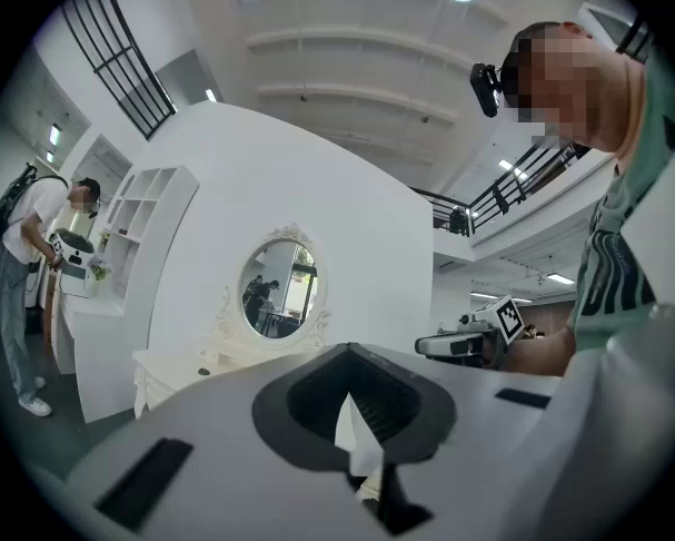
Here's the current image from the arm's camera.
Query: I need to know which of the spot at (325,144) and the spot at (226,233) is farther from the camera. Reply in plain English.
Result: Between the spot at (325,144) and the spot at (226,233), the more distant from the lens is the spot at (325,144).
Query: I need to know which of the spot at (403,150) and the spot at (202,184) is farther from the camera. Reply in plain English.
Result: Between the spot at (403,150) and the spot at (202,184), the more distant from the lens is the spot at (403,150).
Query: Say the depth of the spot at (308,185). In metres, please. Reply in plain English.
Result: The estimated depth of the spot at (308,185) from the camera is 1.091m.
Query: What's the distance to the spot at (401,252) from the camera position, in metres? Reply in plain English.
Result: The range from the camera to the spot at (401,252) is 0.998m.
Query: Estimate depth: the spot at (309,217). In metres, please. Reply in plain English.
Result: The spot at (309,217) has a depth from the camera of 1.026m.
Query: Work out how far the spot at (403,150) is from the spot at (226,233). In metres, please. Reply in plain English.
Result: The spot at (226,233) lies at a distance from the spot at (403,150) of about 4.841m.
